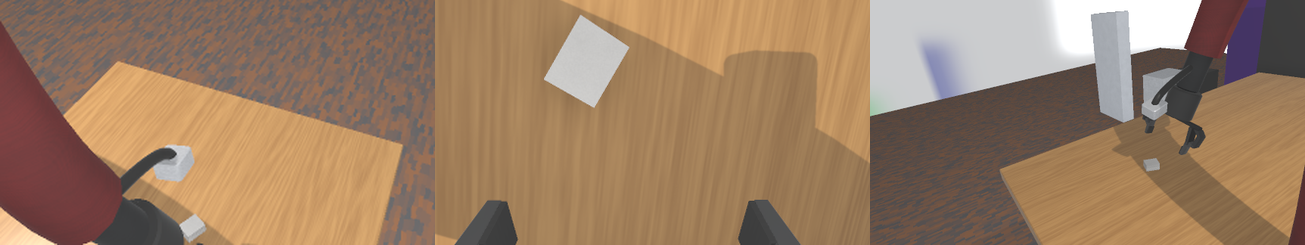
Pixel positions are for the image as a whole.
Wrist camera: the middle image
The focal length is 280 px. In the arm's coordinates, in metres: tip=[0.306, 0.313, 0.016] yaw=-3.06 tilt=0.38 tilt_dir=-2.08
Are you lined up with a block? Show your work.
Block: pixel (586, 62)
Spot straight below the gripper: (614, 186)
Offset right in the image ≈ -0.013 m
Offset up in the image ≈ 0.061 m
Image right, in the arm's axes = (cos(yaw), sin(yaw)) = (cos(-3.06), sin(-3.06)) = (-0.997, -0.082)
Image up, in the arm's axes = (-sin(yaw), cos(yaw)) = (0.082, -0.997)
Move = offset right × image right + offset up × image up = -0.013 × (-0.997, -0.082) + 0.061 × (0.082, -0.997) = (0.018, -0.060) m
Target = tip + move = (0.306, 0.313) + (0.018, -0.060) = (0.324, 0.253) m
Distance to move = √(0.018² + (-0.060)²) = 0.063 m
Lined up (within 0.02 m)? 0.063 ≥ 0.02, so no
